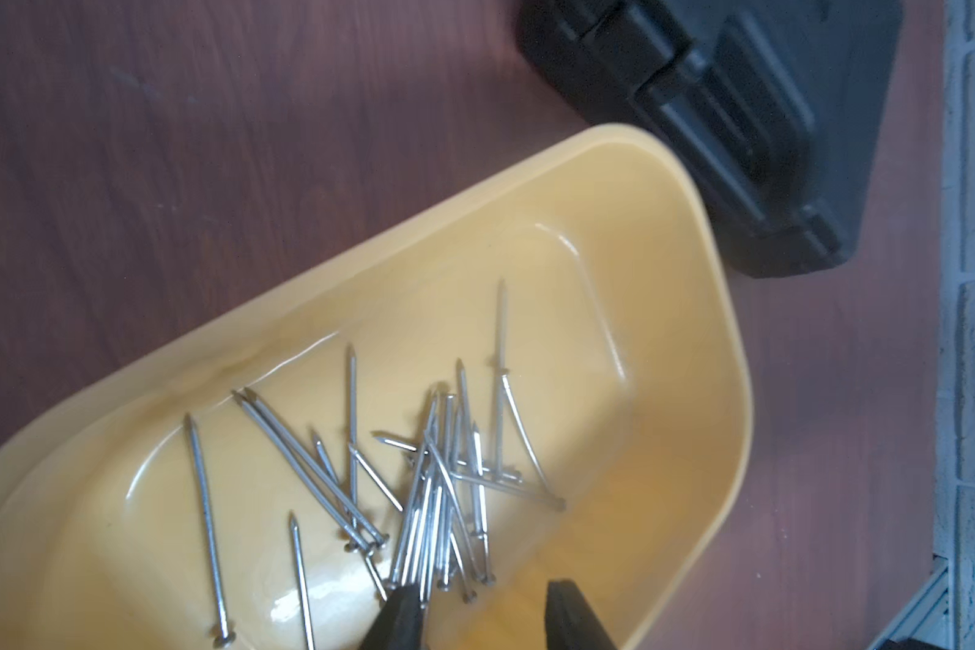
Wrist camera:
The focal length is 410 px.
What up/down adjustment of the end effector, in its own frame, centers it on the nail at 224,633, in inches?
Down by 2.1 in
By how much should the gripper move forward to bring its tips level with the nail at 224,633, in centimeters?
About 2.5 cm
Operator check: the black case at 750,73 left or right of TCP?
Right
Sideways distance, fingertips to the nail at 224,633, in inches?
Left by 3.6 in
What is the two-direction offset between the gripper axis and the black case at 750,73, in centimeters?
Right by 12.4 cm, up by 11.5 cm
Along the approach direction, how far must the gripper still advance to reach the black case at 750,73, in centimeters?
About 16.7 cm
